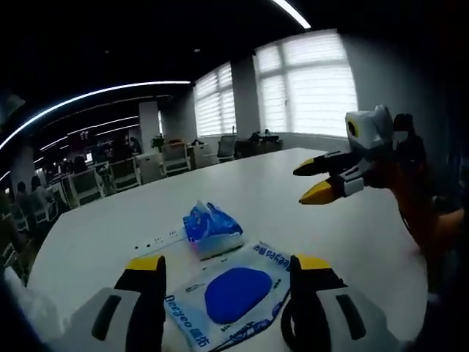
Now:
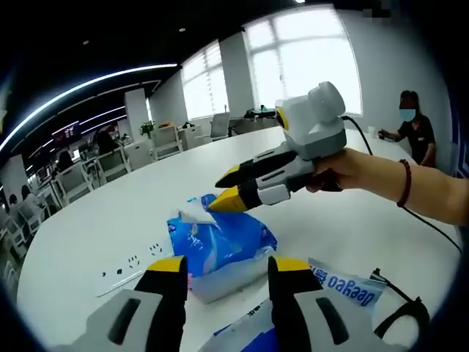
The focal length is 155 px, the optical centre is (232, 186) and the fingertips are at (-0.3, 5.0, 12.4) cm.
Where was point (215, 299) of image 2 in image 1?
[206, 258]
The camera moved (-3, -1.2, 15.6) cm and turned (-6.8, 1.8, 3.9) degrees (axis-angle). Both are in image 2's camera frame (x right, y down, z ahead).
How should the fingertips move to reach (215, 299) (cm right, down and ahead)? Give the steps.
Match in image 1: (206, 258)
Lens distortion: too large to triangulate
Estimated depth ≈ 13.4 cm
Right of the camera ≈ -1.8 cm
Down from the camera ≈ 12.2 cm
From the fingertips = (right, down, depth) − fingertips = (-1.8, 12.2, 13.4) − (-0.3, 5.0, 12.4) = (-1.5, 7.2, 1.0) cm
Between the fingers? no
